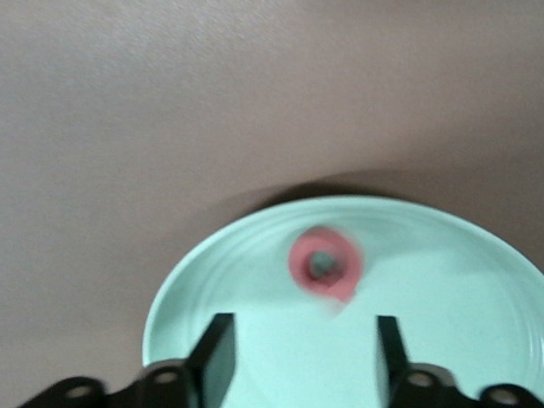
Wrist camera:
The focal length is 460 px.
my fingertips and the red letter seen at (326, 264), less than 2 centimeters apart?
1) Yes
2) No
2
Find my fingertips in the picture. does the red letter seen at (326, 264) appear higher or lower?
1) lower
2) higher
2
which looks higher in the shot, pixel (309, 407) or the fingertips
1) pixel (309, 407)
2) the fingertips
2
